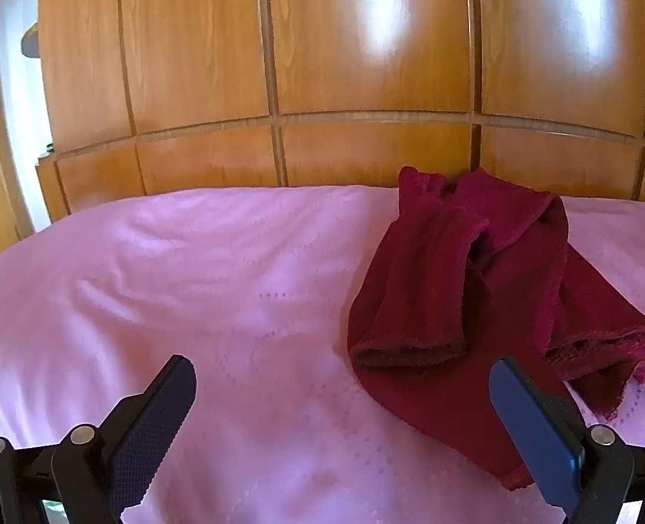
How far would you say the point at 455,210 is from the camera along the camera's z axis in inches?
12.69

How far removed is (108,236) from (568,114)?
34.70 inches

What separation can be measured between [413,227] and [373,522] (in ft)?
0.898

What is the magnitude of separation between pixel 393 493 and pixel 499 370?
0.484ft

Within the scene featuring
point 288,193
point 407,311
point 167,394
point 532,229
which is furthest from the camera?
point 288,193

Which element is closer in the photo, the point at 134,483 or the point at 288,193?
the point at 134,483

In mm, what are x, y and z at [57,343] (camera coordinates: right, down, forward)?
(-341, 104, 360)

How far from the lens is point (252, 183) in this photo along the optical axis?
0.772m

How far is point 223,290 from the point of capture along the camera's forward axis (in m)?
0.417

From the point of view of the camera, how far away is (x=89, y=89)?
2.528ft

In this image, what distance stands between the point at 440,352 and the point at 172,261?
404 millimetres

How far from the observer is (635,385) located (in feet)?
0.624

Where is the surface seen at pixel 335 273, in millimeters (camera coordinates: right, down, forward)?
(16, 13, 421)

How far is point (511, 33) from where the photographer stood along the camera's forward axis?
0.471m

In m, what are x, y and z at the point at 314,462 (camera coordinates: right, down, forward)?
(-0.007, 0.138, 0.220)

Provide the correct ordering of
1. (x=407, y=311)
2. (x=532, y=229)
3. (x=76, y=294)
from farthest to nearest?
(x=76, y=294) → (x=532, y=229) → (x=407, y=311)

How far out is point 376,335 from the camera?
0.279 metres

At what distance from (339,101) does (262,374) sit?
530 millimetres

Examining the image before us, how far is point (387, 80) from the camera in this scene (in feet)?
1.934

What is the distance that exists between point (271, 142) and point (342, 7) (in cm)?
31.1

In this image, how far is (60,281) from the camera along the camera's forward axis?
48.1cm

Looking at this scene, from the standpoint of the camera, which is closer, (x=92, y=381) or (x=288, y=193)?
(x=92, y=381)

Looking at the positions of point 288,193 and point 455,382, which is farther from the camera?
point 288,193
